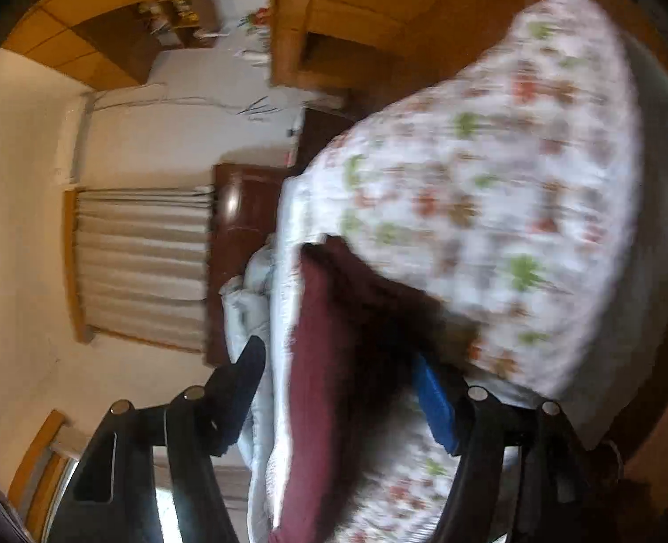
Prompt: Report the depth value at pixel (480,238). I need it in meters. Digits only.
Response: 0.102

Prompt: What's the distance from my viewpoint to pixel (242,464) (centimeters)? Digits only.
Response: 171.0

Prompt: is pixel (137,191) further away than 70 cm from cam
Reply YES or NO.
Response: YES.

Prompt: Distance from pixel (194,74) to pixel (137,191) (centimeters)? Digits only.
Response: 115.6

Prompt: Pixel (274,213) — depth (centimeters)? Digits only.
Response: 203.2

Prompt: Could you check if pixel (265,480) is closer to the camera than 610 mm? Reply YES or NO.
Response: NO.

